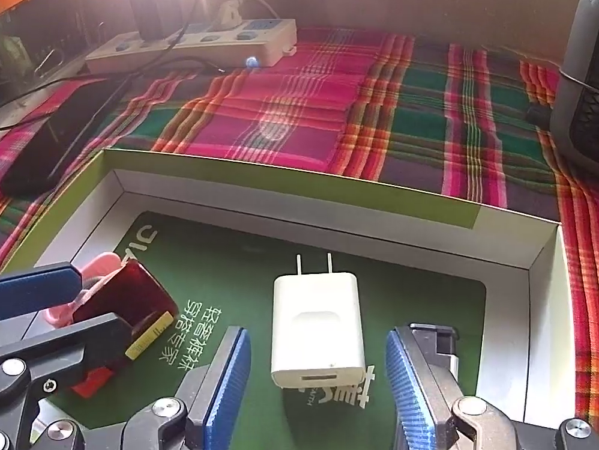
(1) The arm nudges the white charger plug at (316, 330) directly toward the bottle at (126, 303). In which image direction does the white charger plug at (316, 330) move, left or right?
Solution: left
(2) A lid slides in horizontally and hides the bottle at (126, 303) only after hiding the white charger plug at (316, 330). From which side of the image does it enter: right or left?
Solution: right
